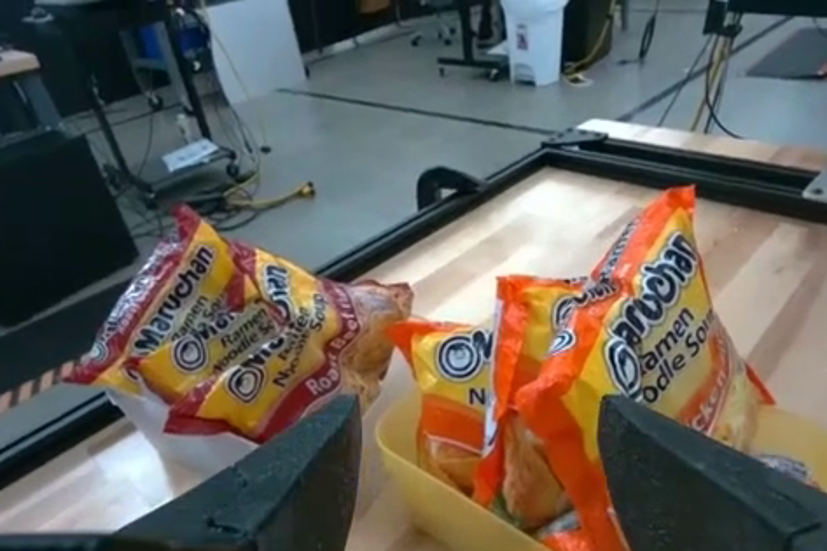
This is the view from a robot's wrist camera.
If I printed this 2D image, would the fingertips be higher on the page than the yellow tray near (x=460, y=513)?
Yes.
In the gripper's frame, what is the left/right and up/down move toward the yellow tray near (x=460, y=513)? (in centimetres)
0.3cm to the right, then 11.2cm down.
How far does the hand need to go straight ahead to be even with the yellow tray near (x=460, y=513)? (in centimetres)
11.2cm.
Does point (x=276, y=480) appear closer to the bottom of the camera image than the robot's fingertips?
Yes.
